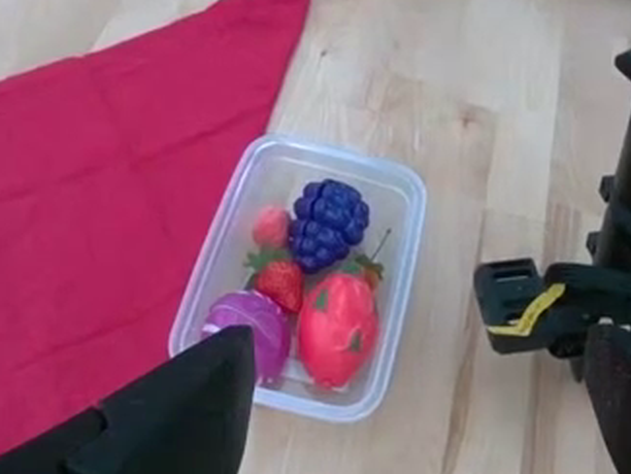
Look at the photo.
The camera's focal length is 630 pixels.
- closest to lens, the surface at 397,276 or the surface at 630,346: The surface at 630,346.
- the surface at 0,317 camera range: 39.8 cm.
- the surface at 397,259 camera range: 40.2 cm.
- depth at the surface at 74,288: 41.0 cm.
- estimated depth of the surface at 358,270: 38.9 cm.
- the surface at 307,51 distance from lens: 52.9 cm.
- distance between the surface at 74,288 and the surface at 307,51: 26.6 cm.
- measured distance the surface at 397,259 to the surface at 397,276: 3.0 cm.
